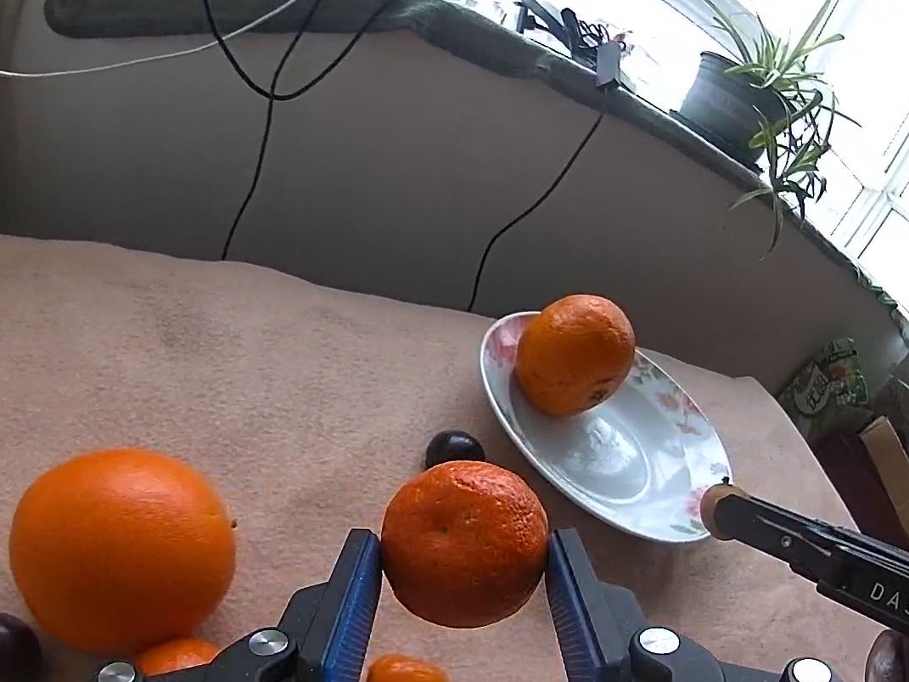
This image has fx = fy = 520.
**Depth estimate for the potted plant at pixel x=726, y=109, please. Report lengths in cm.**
50.2 centimeters

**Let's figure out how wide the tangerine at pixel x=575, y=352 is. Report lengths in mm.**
72 millimeters

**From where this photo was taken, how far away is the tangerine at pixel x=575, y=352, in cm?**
27.1 centimeters

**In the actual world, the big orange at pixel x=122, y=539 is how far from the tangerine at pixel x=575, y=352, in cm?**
22.6 centimeters

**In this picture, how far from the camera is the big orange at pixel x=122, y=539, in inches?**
4.5 inches

